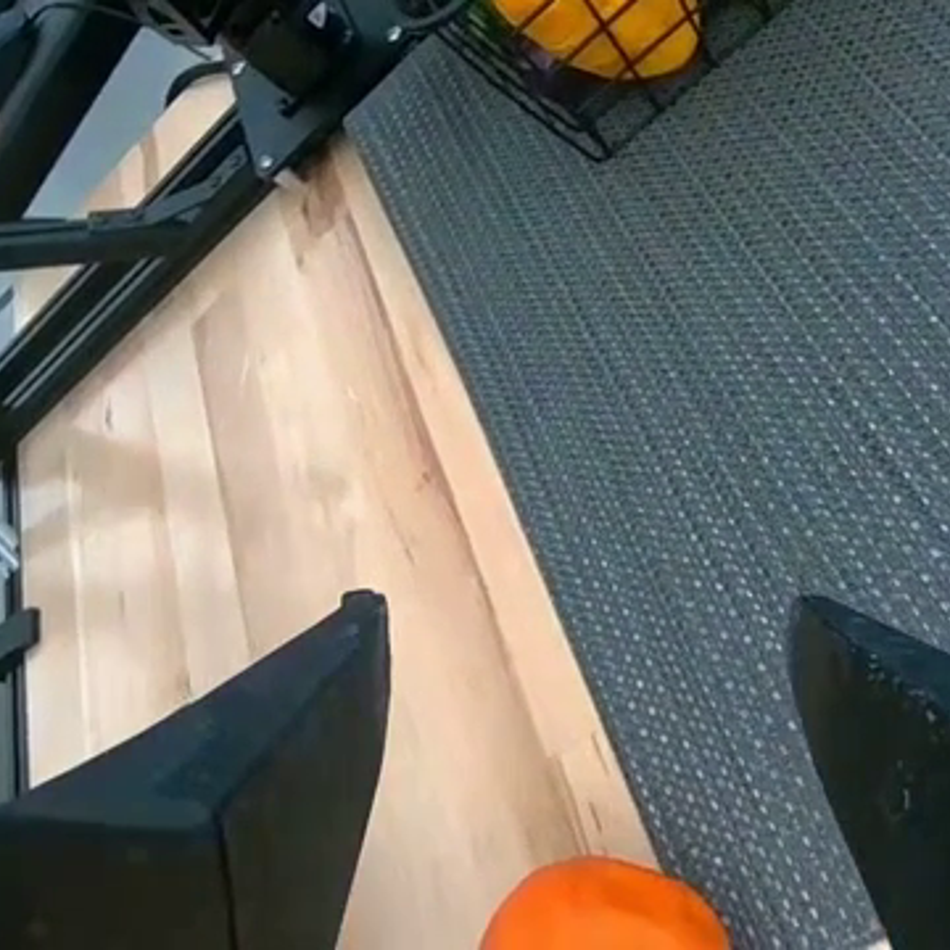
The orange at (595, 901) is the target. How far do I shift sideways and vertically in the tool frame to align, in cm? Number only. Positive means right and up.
(1.0, -13.5)

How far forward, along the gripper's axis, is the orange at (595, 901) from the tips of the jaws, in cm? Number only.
8.3

